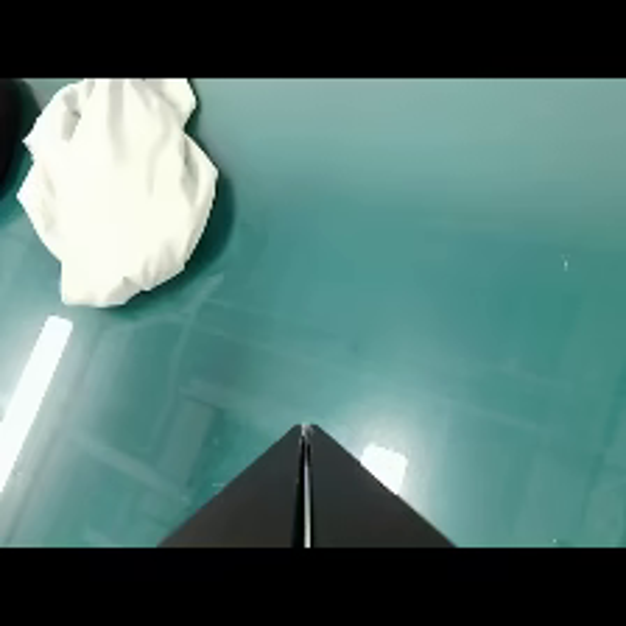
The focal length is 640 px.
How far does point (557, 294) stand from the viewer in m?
0.449

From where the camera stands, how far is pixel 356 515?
117mm

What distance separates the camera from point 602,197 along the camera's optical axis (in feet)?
1.490

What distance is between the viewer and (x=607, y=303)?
1.419 ft

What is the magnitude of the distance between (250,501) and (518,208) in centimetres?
42.8

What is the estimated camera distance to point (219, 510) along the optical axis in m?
0.117

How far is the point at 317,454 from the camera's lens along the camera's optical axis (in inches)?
5.85

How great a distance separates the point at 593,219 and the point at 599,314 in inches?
2.80

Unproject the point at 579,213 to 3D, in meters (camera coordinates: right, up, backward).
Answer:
(0.220, 0.096, -0.458)

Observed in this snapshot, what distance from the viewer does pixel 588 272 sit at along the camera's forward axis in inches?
17.47

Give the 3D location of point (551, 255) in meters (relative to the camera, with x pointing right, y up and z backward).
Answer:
(0.200, 0.066, -0.459)

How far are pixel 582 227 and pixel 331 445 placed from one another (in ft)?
1.245

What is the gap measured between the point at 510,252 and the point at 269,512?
41.1 centimetres

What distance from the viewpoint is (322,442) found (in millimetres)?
159

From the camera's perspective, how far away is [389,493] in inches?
4.99

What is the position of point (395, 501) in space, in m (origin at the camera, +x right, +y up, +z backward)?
(0.024, -0.030, -0.123)
